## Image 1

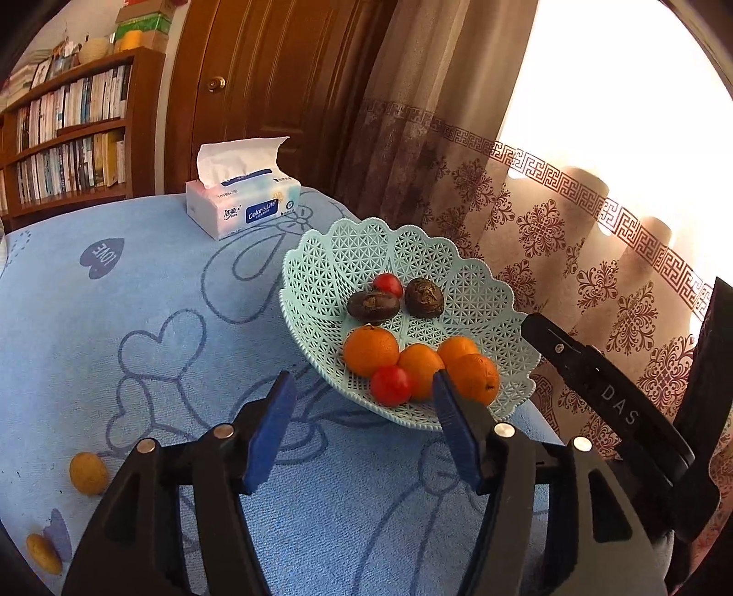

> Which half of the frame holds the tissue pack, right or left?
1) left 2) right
1)
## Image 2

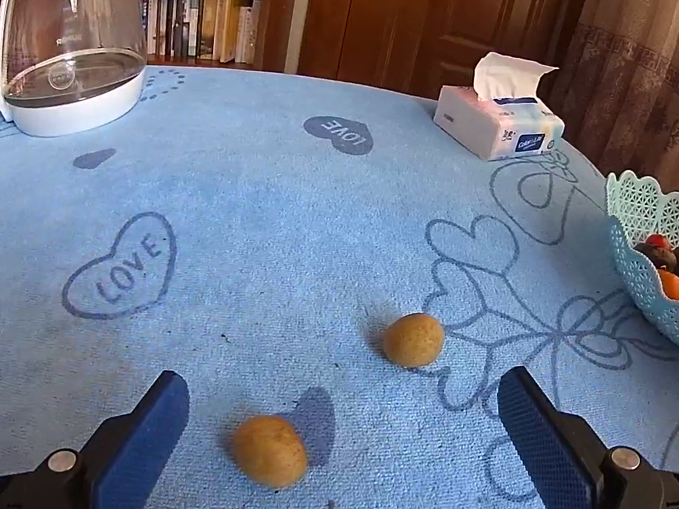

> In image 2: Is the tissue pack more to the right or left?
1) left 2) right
2)
